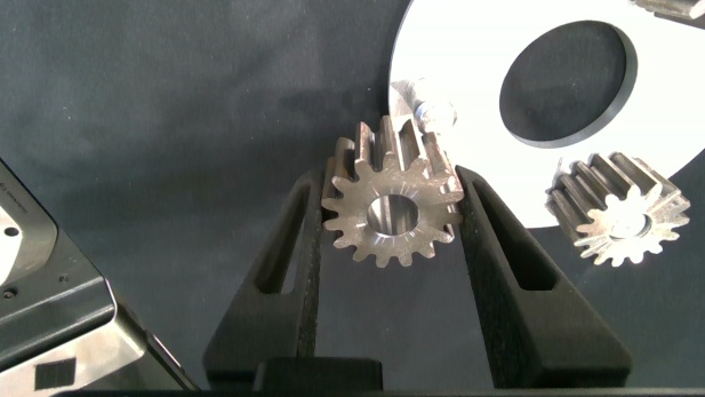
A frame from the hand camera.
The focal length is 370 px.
<question>Does the camera see the smaller gear @ (391, 213) at a greater distance than the spot at (611, 282)? Reply YES or NO.</question>
<answer>NO</answer>
<question>How far from the camera would you say the dark metal block @ (40, 322) is? I need it in inches.</question>
<answer>12.1</answer>
<question>What's the z-distance of the short silver peg @ (424, 106) from the camera? I need it in inches.</question>
<answer>5.2</answer>
<question>What distance separates the round silver plate @ (463, 47) from the short silver peg @ (424, 106)? I need it in inches.</question>
<answer>1.1</answer>
<question>What's the camera's distance to the round silver plate @ (463, 47)? I need it in inches.</question>
<answer>5.4</answer>
<question>What's the 3D distance the smaller gear @ (391, 213) to the dark metal block @ (40, 322)? I need it in inches.</question>
<answer>13.7</answer>
<question>What is the distance between the camera and the spot at (558, 286)? I need it in inches.</question>
<answer>3.0</answer>
